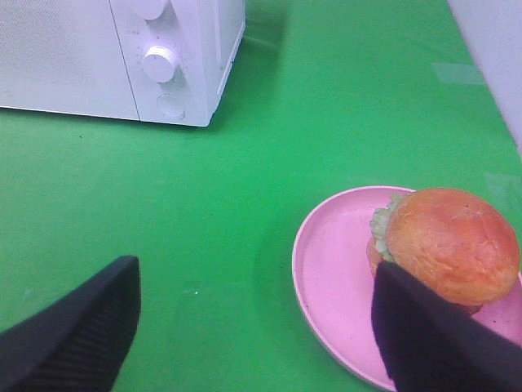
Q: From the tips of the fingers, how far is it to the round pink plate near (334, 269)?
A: approximately 0.291 meters
